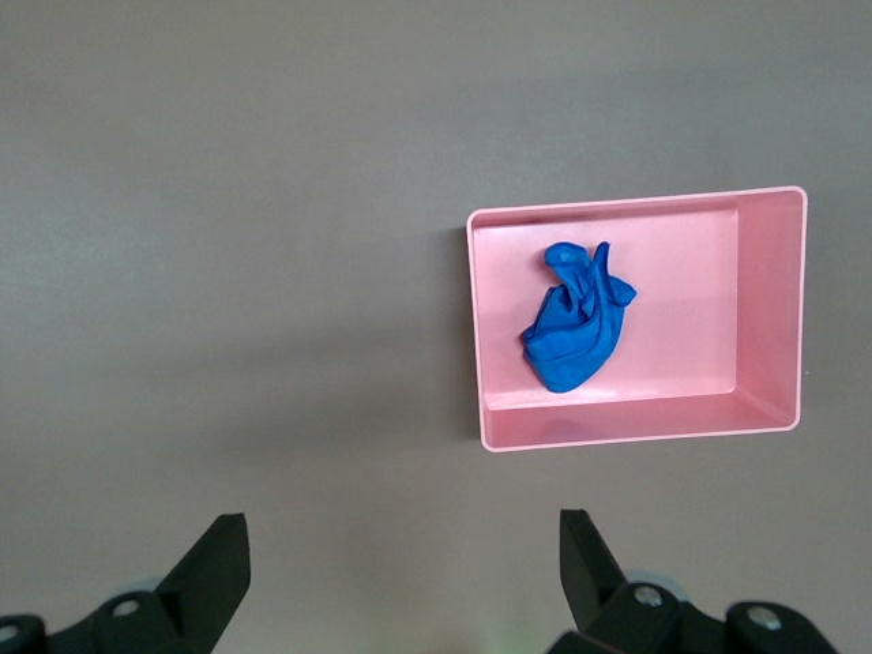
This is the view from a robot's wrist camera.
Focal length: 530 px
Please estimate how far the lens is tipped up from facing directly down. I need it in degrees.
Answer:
9
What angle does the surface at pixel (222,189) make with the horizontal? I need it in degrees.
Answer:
0
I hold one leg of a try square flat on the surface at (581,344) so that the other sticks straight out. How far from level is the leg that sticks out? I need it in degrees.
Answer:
69
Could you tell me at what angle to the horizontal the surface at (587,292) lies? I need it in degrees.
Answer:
13
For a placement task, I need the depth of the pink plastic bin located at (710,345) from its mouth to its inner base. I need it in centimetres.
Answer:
9.4
